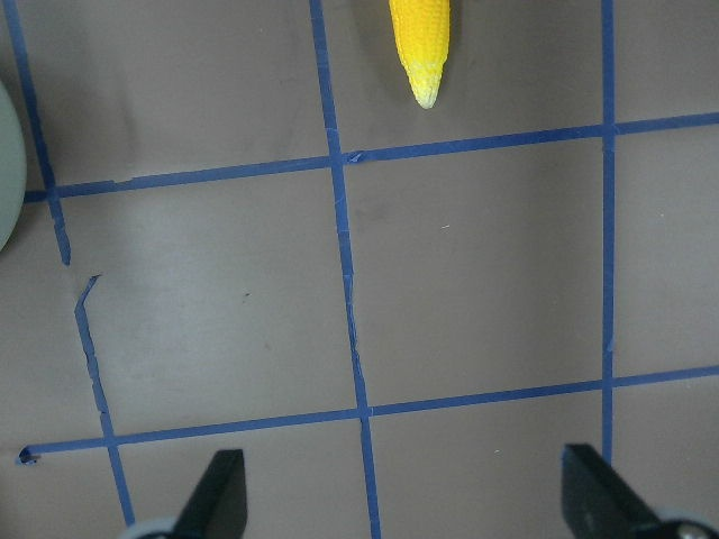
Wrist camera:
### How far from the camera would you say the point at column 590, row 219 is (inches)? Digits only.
18

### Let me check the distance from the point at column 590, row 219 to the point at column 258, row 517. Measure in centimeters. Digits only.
43

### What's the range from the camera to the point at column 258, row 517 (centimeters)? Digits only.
53

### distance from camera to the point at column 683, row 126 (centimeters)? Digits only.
45

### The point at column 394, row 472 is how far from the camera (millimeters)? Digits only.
521

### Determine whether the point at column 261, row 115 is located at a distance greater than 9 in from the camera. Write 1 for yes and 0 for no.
1

